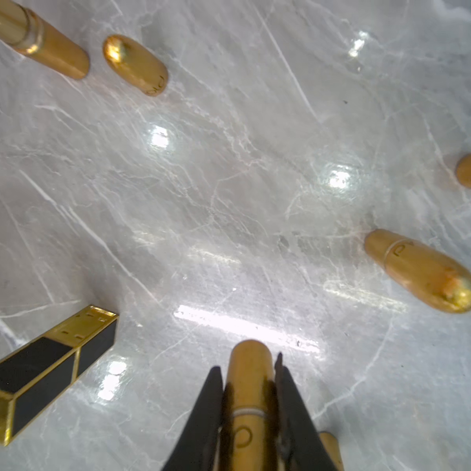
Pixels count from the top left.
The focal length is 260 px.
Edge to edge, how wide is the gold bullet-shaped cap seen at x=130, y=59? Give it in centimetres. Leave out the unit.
1.8
